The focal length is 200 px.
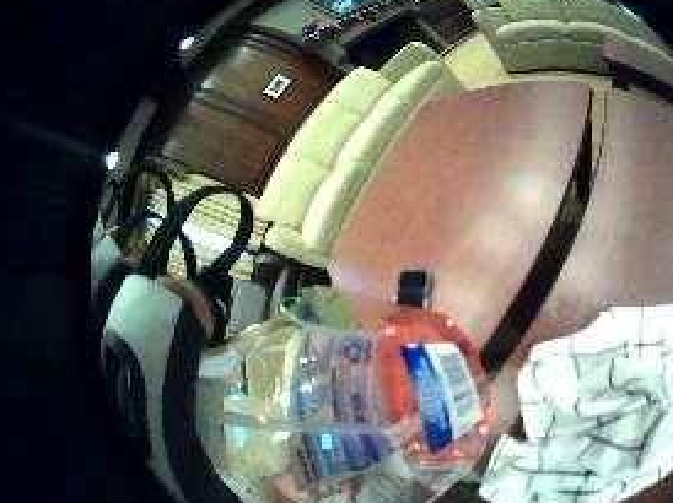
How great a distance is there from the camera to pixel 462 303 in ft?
0.755

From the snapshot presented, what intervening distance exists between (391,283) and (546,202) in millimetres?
319

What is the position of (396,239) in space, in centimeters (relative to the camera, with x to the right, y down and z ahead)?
(13.4, -2.8, 43.7)

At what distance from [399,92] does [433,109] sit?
0.698 metres

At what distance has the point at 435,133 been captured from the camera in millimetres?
462

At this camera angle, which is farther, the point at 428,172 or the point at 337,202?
the point at 337,202

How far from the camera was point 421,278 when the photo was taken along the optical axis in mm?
305

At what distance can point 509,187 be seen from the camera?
0.211 metres

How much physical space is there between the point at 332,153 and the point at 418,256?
4.512 feet

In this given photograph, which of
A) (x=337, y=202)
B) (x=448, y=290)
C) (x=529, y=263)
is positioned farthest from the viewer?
(x=337, y=202)

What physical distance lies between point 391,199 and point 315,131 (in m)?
1.285

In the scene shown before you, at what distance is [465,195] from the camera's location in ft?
0.958

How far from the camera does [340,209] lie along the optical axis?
1200mm

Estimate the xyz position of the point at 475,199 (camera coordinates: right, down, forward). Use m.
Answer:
(0.222, -0.092, 0.269)

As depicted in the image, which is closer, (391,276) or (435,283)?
(435,283)

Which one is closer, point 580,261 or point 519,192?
point 580,261

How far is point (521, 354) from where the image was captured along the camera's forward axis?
0.128 m

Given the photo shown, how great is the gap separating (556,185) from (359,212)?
60.4cm

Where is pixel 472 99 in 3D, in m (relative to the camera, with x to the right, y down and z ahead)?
(0.330, -0.452, 0.367)

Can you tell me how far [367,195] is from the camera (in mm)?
707

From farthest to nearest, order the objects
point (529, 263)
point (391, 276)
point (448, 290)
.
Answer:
point (391, 276) → point (448, 290) → point (529, 263)

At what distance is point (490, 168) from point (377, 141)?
38.54 inches

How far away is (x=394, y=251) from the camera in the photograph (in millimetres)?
429
